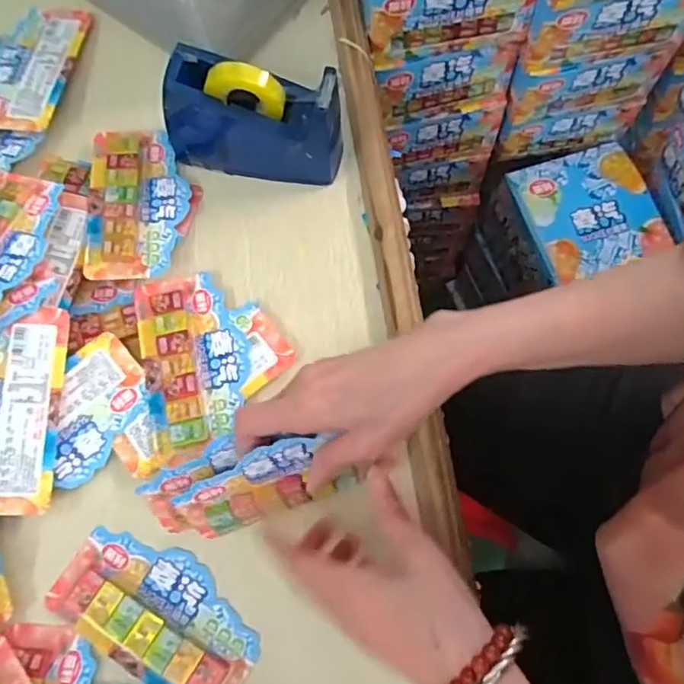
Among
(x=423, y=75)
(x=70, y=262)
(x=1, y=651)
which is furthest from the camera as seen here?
(x=423, y=75)

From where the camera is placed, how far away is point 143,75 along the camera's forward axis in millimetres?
523

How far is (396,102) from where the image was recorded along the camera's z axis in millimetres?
594

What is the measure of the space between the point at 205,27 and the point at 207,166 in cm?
10.6

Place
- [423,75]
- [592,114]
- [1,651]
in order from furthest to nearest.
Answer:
[592,114], [423,75], [1,651]

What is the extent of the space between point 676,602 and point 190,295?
0.363 meters

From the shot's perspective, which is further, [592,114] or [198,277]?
[592,114]

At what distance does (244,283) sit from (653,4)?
0.434 metres

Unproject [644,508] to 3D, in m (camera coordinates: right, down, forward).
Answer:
(0.149, 0.082, 0.277)

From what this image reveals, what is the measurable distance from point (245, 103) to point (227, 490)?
28.1cm

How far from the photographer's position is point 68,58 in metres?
0.504

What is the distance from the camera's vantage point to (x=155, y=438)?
412 mm

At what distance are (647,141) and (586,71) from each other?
0.274 m

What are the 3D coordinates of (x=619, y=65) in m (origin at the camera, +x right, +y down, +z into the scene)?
(0.281, -0.280, 0.572)

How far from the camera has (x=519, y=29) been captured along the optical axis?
1.759ft

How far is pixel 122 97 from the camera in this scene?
1.691 ft

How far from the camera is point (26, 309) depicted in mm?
408

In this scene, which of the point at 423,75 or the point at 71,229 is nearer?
the point at 71,229

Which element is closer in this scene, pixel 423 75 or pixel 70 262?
pixel 70 262

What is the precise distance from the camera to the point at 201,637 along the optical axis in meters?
0.381

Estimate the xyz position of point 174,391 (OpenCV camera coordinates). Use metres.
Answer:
(-0.123, 0.037, 0.414)

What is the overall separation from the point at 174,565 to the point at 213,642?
2.26 inches

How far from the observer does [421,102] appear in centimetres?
60.4
